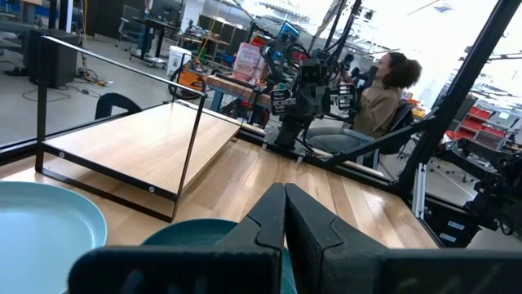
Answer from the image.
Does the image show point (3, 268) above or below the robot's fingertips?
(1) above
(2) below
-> 2
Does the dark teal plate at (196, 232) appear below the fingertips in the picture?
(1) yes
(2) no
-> 1
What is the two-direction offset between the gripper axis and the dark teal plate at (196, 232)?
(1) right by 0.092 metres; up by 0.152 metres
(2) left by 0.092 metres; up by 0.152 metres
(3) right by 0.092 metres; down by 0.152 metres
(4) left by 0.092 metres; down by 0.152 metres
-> 4
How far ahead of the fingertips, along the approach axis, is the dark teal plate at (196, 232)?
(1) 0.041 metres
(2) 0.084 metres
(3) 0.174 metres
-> 3
